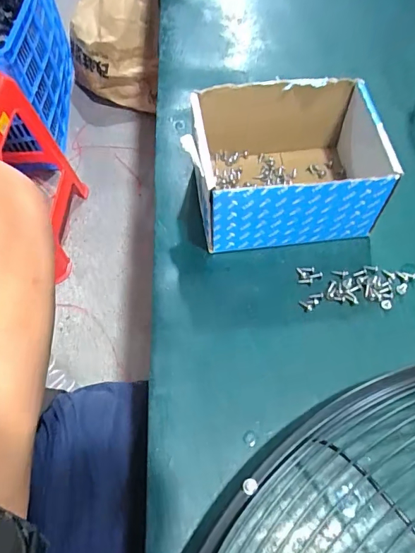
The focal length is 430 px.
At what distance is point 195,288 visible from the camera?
32.0 centimetres

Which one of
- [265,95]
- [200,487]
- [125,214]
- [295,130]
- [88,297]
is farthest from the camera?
[125,214]

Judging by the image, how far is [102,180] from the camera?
1.362 meters

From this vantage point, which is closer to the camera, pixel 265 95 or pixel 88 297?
pixel 265 95

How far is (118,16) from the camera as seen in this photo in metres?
1.264

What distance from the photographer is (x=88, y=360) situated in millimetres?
1055

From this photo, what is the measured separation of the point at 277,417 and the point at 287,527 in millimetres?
61

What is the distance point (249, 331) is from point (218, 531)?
0.408 ft

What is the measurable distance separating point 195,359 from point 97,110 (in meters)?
1.352

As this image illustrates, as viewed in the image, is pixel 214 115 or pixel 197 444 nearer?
pixel 197 444

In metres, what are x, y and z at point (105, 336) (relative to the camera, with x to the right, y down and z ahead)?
(-0.262, 0.153, 1.096)

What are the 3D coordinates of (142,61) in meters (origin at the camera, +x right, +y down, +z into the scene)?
(-0.198, -0.658, 1.305)

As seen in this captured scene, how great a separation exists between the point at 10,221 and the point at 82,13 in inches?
54.84

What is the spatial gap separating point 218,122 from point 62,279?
94.3 centimetres

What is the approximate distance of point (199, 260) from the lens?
0.331 m

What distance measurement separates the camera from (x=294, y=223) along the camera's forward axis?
30.9 centimetres

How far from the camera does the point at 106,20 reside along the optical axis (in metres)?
1.311

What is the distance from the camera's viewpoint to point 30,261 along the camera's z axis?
252mm

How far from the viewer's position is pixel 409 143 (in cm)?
39.4

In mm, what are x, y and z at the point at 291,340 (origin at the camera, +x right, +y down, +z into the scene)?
(58, 45, 298)

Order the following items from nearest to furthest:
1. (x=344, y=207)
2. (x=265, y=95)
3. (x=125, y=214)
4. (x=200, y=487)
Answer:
(x=200, y=487) → (x=344, y=207) → (x=265, y=95) → (x=125, y=214)

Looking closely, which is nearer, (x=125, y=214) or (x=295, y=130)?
(x=295, y=130)

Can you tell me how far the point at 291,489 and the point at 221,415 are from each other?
0.059 m
